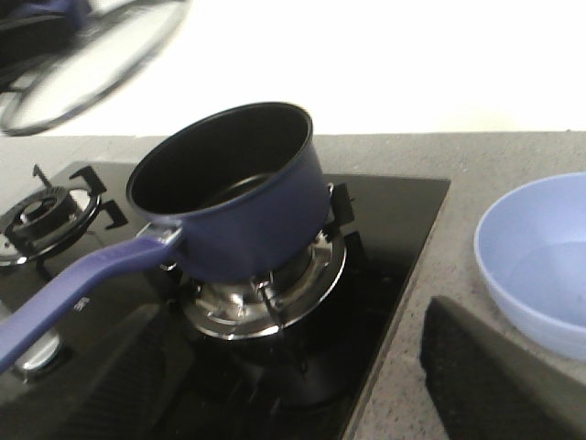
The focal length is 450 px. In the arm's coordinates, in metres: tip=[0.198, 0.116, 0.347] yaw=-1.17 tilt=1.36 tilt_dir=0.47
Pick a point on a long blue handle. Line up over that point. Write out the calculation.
Long blue handle: at (78, 293)
Spot straight below the gripper: below the picture
Offset right in the picture ≈ -0.149 m
Offset up in the picture ≈ 0.117 m
Picture right, in the arm's axes = (cos(yaw), sin(yaw)) = (cos(-1.17), sin(-1.17)) = (0.390, -0.921)
Picture up, in the arm's axes = (-sin(yaw), cos(yaw)) = (0.921, 0.390)
Move = offset right × picture right + offset up × picture up = -0.149 × (0.390, -0.921) + 0.117 × (0.921, 0.390) = (0.050, 0.183) m
New position = tip + move = (0.198, 0.116) + (0.050, 0.183) = (0.248, 0.299) m
Distance to move = √(0.050² + 0.183²) = 0.190 m
Lined up before moving (within 0.02 m)? 0.190 ≥ 0.02, so no
